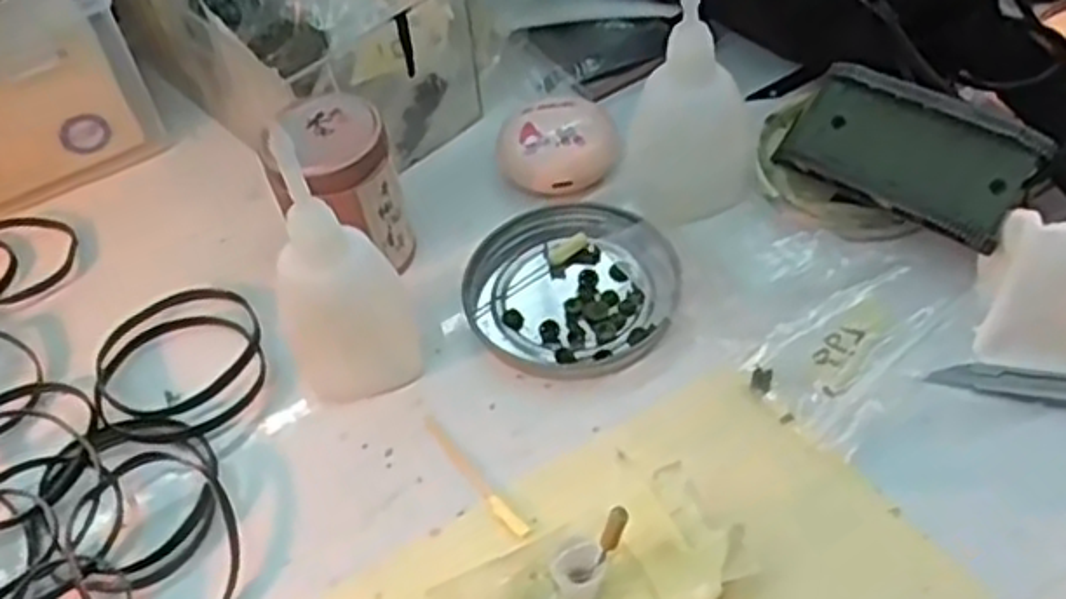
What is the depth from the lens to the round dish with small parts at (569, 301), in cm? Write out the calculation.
Edges: (460, 291), (680, 290)
Actual span parallel to the image plane ≈ 8.2 cm
Span in the image = √((680 - 460)² + (291 - 290)²) = 220 px
Focal length ≈ 1010 px
Distance from the camera = focal length × actual span / span in the image = 1010 × 8.2 / 220 = 37.6 cm
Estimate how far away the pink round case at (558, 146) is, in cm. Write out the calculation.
Edges: (496, 146), (620, 146)
Actual span parallel to the image plane ≈ 5.1 cm
Span in the image = 620 - 496 = 124 px
Distance from the camera = focal length × actual span / span in the image = 1010 × 5.1 / 124 = 41.5 cm
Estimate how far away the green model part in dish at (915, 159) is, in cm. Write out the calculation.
Edges: (800, 102), (1026, 200)
Actual span parallel to the image plane ≈ 9.1 cm
Span in the image = √((1026 - 800)² + (200 - 102)²) = 246 px
Distance from the camera = focal length × actual span / span in the image = 1010 × 9.1 / 246 = 37.4 cm
